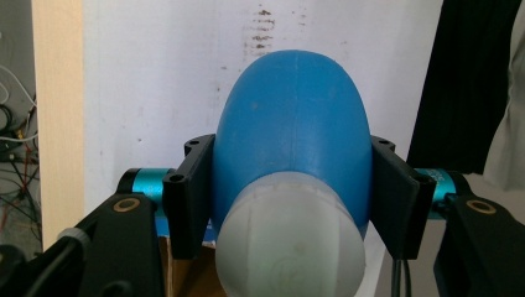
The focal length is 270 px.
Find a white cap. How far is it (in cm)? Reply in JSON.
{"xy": [290, 254], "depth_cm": 5.8}
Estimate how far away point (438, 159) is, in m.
0.527
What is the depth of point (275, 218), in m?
0.062
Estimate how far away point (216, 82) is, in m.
0.397
